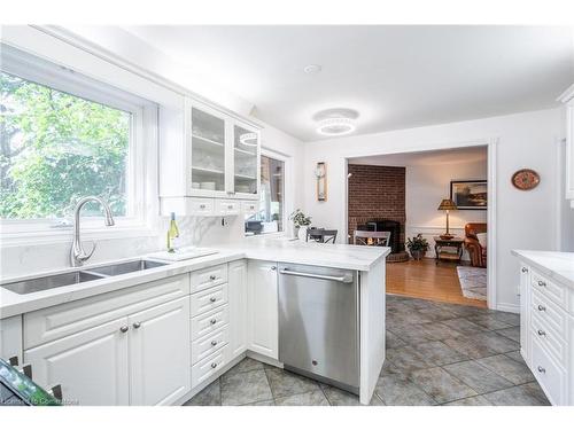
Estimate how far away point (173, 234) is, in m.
2.080
